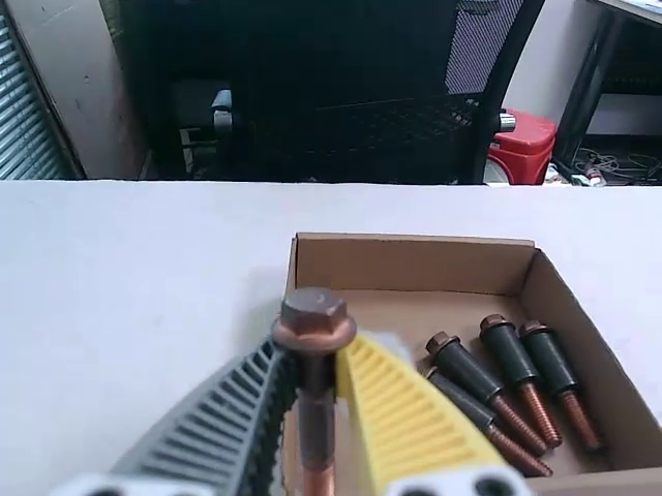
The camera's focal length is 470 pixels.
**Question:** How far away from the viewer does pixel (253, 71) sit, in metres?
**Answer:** The depth is 0.636 metres.

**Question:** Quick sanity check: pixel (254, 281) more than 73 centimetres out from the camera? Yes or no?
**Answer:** No

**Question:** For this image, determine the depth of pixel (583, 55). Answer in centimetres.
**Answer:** Estimated at 174.2 centimetres.

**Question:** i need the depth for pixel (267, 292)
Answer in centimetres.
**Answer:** 30.8 centimetres or so.

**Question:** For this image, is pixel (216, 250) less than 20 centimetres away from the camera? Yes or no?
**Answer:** No

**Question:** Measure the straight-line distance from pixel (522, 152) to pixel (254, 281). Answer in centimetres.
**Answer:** 120.7 centimetres or so.

